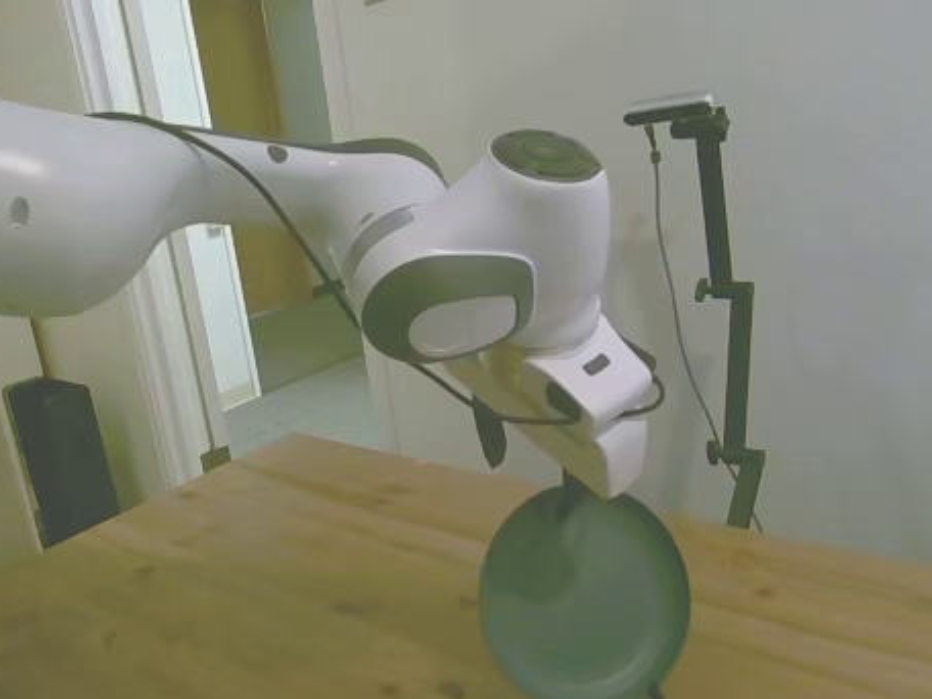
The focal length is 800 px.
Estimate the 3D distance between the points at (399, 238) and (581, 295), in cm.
12.9
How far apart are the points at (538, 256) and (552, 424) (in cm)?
16.3
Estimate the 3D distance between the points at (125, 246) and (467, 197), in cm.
19.9
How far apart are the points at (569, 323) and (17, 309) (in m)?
0.335
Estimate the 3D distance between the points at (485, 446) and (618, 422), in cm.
19.2
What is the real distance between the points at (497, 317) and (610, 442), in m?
0.134
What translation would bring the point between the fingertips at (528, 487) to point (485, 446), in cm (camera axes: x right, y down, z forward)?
-3.8, -3.6, 0.6
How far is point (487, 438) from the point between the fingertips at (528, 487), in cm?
5.9
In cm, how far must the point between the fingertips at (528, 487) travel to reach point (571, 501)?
7.1
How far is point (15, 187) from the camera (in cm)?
37.0
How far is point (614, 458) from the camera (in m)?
0.565
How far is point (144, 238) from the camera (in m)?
0.425
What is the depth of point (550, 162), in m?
0.479
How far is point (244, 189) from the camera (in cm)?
52.5
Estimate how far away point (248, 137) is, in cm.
52.8
